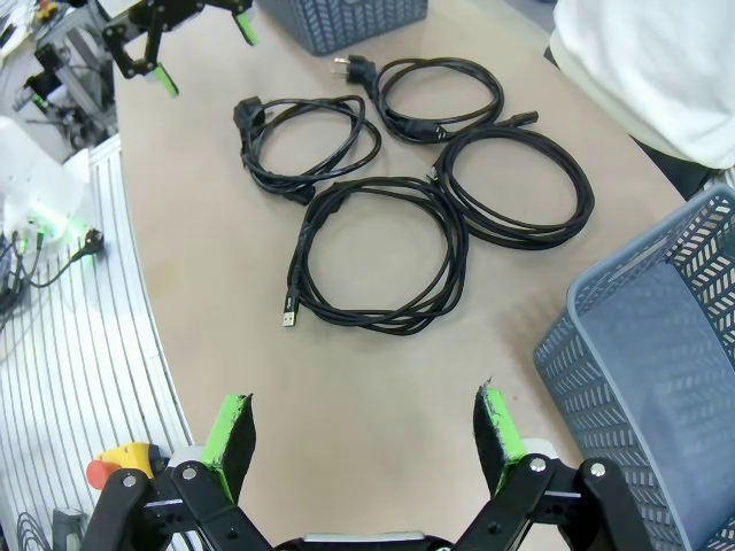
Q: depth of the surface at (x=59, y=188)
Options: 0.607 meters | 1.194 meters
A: 0.607 meters
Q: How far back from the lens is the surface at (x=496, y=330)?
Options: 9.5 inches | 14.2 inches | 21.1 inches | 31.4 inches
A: 14.2 inches
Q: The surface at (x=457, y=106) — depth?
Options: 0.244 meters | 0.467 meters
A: 0.467 meters
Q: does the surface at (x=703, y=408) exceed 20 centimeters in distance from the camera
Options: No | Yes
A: Yes
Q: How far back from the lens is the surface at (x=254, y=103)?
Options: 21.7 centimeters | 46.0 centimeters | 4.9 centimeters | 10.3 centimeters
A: 46.0 centimeters
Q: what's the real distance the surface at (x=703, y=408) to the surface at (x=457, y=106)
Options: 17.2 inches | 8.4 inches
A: 17.2 inches
